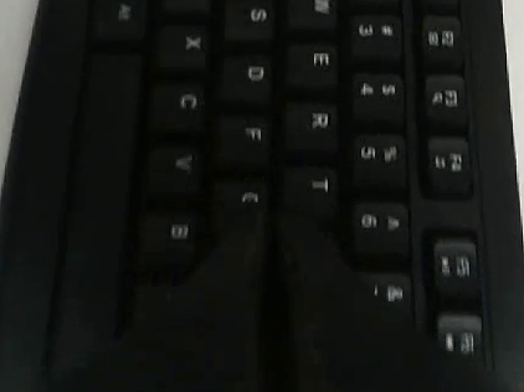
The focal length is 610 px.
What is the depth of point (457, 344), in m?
0.154
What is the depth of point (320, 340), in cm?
6.8
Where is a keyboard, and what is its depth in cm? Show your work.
Location: (268, 32)
Endpoints: (13, 140), (508, 101)
Size in pixels = √((508 − 13)² + (140 − 101)²) = 497 px
Physical size ≈ 14.3 cm
Distance from the camera = focal length × physical size ÷ size in pixels = 610 × 14.3 ÷ 497 = 17.6 cm
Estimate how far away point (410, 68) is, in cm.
17.9
